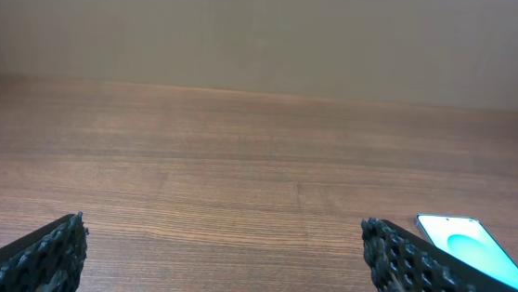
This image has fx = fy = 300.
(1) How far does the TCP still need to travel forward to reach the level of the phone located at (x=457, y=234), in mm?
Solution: 167 mm.
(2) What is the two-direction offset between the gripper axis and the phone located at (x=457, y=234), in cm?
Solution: 24 cm to the right / 17 cm down.
